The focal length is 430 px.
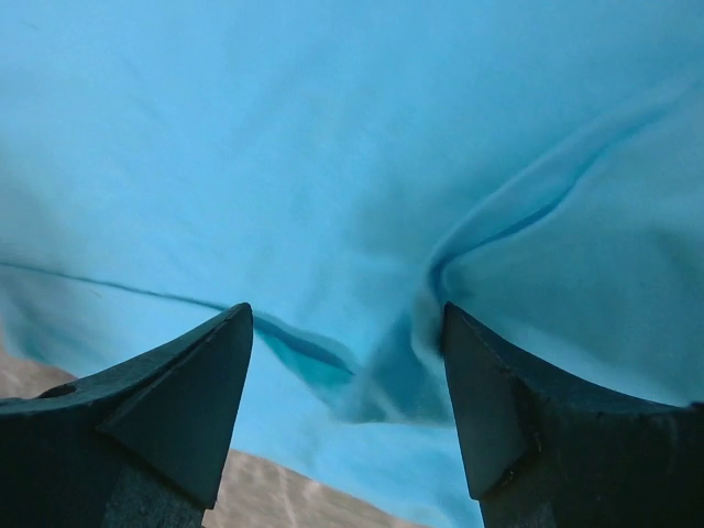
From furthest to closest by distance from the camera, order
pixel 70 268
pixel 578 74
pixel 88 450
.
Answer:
pixel 70 268 → pixel 578 74 → pixel 88 450

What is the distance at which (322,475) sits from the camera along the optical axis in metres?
0.248

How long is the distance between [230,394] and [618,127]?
0.134 meters

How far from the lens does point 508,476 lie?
0.267ft

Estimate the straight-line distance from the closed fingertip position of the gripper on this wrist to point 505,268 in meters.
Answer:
0.058

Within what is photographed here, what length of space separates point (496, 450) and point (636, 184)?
0.285ft

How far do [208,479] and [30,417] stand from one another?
2.67 inches

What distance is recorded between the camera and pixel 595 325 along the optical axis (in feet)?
0.467

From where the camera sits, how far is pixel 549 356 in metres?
0.154

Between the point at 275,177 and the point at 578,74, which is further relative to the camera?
the point at 275,177

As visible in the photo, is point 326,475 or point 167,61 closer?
point 167,61

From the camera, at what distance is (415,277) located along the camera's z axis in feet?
0.554

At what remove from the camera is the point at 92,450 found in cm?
6.3

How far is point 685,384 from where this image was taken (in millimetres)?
135

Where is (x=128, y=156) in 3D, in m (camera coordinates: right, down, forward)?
(-0.126, -0.057, 0.232)

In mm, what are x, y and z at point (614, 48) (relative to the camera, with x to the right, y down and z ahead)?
(68, -57, 115)

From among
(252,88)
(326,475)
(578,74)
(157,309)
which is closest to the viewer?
(578,74)

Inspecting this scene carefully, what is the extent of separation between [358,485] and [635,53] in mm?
228

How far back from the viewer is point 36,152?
0.277m

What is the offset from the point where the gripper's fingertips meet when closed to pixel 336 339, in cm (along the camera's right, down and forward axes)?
(-0.6, 1.8, 5.2)

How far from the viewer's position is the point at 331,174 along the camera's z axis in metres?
0.172

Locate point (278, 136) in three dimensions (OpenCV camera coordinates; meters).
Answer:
(-0.034, -0.052, 0.179)

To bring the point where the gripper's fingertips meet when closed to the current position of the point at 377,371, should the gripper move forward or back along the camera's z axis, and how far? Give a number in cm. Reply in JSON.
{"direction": "forward", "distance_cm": 3.7}

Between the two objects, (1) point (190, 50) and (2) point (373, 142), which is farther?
(1) point (190, 50)

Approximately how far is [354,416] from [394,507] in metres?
0.068

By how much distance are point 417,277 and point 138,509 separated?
0.116m

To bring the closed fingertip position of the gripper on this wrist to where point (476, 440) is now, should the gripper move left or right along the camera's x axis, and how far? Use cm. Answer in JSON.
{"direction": "right", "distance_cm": 3.3}
